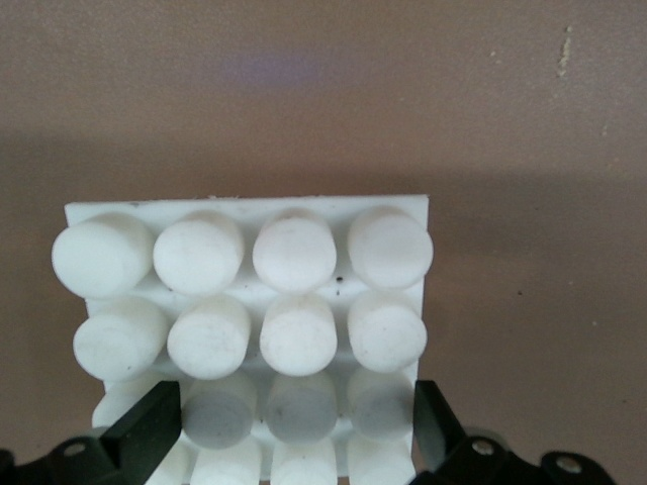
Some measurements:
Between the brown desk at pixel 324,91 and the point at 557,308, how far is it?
12.8cm

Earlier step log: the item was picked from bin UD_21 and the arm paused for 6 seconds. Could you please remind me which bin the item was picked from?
Bin UD_21

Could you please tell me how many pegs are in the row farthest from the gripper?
There are four pegs in that row.

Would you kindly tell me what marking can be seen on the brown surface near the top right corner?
A small pale streak

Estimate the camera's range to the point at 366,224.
12.7cm

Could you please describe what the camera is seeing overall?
A white rectangular base covered in rows of rounded white pegs rests on a brown surface. Two dark gripper fingers reach in from the bottom corners, one on each side of it. A broad, soft shadow falls across part of the surface.

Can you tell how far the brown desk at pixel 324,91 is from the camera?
13.2cm

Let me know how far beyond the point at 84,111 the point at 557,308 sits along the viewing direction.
3.1cm

